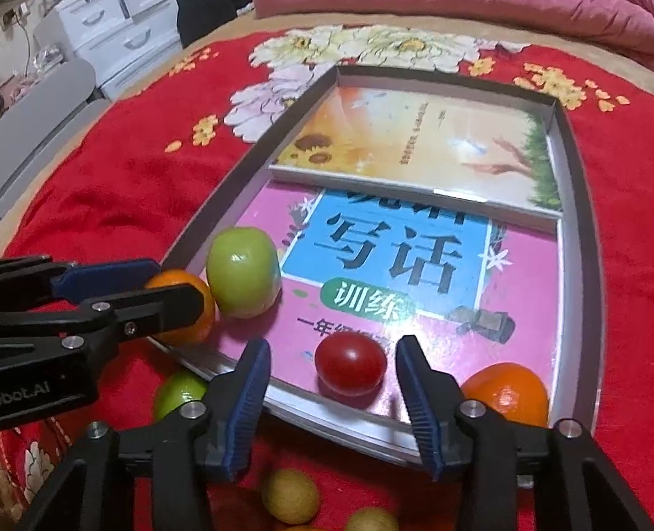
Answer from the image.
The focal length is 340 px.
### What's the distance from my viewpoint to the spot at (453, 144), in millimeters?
229

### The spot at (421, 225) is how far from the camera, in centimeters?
19.7

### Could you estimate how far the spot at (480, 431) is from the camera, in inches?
2.6

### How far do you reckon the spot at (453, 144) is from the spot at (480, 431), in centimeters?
21.6

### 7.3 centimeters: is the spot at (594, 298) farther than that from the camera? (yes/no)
yes

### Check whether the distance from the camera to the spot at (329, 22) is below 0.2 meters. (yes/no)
no

